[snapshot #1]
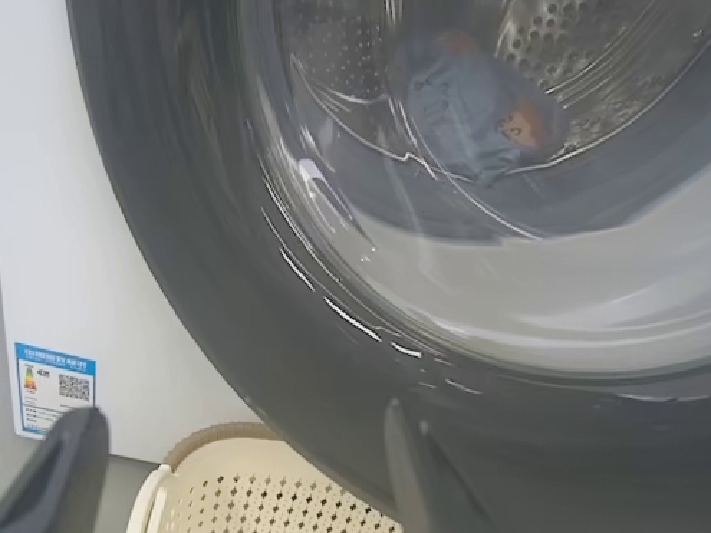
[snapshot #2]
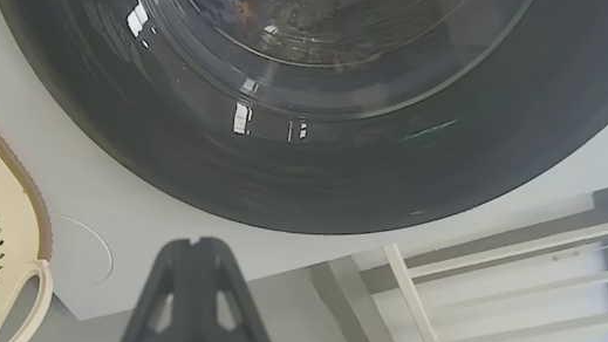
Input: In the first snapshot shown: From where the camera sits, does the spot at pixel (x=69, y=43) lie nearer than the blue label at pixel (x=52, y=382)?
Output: yes
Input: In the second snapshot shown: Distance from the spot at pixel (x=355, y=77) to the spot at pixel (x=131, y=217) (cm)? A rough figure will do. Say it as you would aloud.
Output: twenty-five centimetres
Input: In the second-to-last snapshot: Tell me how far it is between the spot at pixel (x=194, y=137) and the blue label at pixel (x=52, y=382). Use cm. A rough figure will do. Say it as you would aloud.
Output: twenty-six centimetres
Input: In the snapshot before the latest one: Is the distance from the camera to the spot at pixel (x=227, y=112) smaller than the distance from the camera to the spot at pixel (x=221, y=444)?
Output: yes
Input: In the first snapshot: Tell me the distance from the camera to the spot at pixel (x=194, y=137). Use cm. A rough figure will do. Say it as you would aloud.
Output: thirty-eight centimetres
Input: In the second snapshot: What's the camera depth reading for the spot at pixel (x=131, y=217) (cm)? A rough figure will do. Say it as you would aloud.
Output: fifty-three centimetres
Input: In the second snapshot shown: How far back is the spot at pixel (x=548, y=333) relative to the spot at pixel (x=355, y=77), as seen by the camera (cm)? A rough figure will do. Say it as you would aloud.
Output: one hundred twenty-one centimetres
